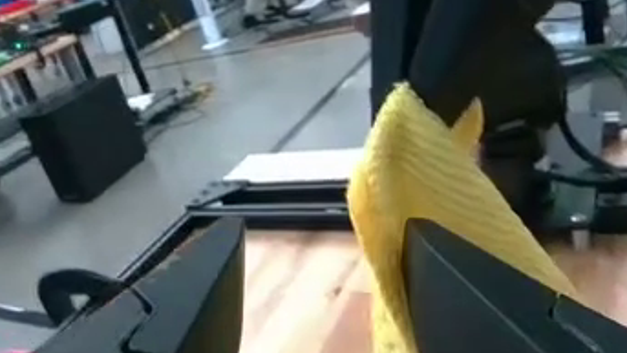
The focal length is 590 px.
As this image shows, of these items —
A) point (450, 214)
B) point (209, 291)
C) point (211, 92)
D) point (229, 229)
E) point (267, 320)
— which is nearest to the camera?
point (209, 291)

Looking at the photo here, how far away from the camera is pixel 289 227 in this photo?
66.3cm

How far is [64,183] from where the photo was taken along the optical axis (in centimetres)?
318.5

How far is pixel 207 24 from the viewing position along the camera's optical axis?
16.965 ft

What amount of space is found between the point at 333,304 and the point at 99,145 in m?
3.040

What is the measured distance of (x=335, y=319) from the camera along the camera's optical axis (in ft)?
1.653

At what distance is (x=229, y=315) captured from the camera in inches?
3.36

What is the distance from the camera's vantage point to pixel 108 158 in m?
3.334

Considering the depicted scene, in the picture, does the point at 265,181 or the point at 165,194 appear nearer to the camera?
the point at 265,181

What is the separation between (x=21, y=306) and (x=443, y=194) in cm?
265.5

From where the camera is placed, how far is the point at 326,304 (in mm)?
525

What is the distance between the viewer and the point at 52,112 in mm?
3029

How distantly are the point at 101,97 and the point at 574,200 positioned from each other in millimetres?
3202

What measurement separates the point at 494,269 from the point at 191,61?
208.33 inches

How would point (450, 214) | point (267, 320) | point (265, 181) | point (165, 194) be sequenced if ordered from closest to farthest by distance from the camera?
point (450, 214), point (267, 320), point (265, 181), point (165, 194)

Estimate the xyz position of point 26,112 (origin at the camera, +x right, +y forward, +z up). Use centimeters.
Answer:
(-159.7, 317.9, 35.5)

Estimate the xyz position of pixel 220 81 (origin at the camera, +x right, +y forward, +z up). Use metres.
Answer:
(-0.743, 4.620, 0.753)

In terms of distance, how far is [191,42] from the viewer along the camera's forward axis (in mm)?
5144

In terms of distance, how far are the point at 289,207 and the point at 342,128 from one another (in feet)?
8.220

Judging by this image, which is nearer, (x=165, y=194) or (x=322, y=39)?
(x=165, y=194)

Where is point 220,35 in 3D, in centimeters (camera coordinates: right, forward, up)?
(-84.1, 520.6, 126.1)

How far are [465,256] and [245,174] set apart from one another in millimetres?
751

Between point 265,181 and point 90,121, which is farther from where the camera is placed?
point 90,121
